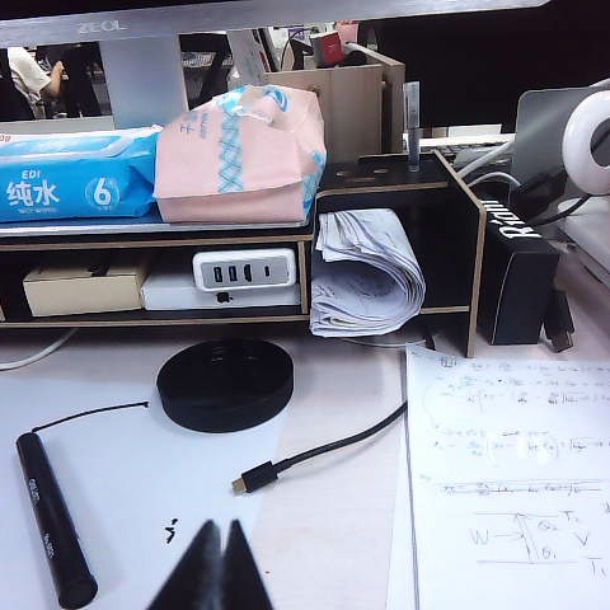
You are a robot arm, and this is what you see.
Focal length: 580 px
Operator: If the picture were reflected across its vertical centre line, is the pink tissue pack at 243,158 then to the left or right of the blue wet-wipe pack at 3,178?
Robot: left
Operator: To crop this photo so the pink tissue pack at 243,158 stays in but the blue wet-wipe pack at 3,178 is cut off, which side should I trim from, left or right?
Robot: left
